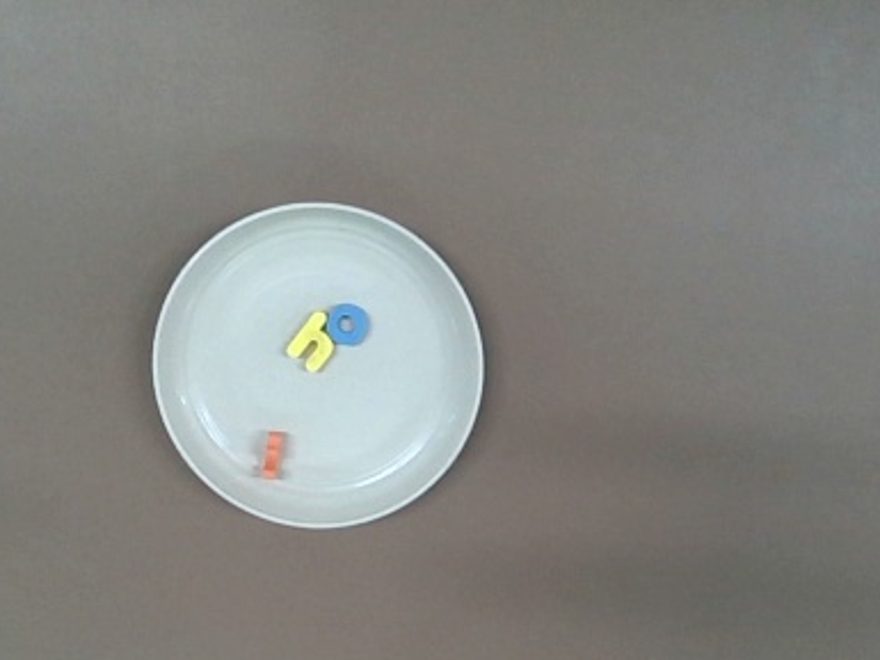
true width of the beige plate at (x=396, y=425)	19.9 centimeters
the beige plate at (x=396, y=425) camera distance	56.2 centimeters
